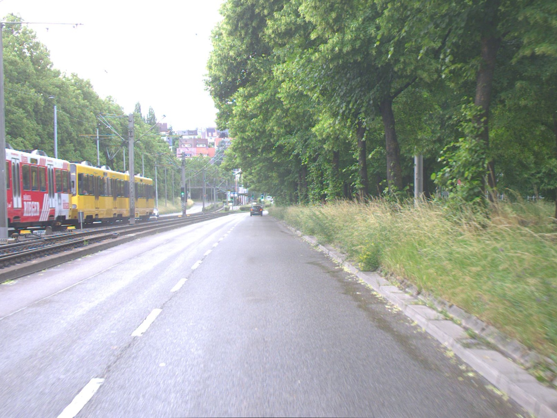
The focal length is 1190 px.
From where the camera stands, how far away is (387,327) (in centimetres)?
1352

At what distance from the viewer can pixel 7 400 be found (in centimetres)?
872

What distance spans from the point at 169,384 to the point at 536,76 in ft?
66.7

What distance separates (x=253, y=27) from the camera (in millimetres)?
28941

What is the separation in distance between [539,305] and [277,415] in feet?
11.7

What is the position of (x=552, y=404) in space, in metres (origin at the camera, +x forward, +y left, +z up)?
(8.00, -1.83, -1.30)

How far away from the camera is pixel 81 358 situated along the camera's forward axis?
1102 centimetres

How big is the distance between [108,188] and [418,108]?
31742mm

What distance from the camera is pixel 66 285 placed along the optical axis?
64.8 feet

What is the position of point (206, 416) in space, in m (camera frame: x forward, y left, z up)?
(8.28, 0.50, -1.43)

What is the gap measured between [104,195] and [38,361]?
58.1 metres

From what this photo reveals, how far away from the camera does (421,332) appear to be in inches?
516

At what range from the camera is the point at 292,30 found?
26.5 metres

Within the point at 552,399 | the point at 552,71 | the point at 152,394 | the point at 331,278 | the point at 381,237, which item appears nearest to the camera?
the point at 552,399

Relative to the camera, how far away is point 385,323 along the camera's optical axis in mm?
14054

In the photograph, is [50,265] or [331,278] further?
[50,265]

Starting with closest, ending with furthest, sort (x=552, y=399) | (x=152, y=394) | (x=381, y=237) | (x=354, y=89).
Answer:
1. (x=552, y=399)
2. (x=152, y=394)
3. (x=381, y=237)
4. (x=354, y=89)

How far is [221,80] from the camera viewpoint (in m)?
39.1

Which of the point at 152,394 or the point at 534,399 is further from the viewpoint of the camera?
the point at 152,394

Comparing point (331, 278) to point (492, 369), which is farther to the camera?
point (331, 278)

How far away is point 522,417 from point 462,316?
5.11m

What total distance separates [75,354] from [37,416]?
319 centimetres

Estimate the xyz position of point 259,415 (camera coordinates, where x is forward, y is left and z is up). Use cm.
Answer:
(823, 13, -141)
